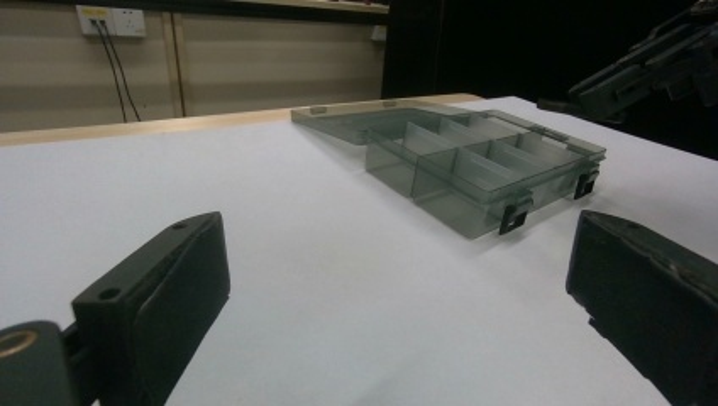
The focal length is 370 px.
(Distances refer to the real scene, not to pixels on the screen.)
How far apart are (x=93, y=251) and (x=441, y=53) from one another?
5.098 ft

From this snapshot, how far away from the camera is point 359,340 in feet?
0.585

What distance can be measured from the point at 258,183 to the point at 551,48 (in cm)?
117.4

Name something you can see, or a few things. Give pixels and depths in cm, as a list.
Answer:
- box [441, 181]: 26.3 cm

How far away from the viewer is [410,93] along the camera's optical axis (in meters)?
1.576

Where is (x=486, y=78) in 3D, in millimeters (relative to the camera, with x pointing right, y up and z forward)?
(474, 465, 1364)

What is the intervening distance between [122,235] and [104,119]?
130.2 centimetres

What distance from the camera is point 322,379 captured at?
15.9 cm

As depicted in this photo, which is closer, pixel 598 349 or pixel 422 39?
pixel 598 349

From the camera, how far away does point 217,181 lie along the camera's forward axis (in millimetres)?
291

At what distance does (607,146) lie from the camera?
1.611ft

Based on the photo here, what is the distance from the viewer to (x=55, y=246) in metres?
0.209

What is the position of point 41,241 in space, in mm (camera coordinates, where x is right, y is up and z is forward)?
(-184, -22, 211)

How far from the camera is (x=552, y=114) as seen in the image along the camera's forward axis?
1.977 feet

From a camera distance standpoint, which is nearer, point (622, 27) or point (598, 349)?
point (598, 349)

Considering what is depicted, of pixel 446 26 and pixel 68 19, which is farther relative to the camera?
pixel 446 26

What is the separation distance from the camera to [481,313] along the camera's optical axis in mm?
203

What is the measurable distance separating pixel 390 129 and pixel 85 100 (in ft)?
4.252
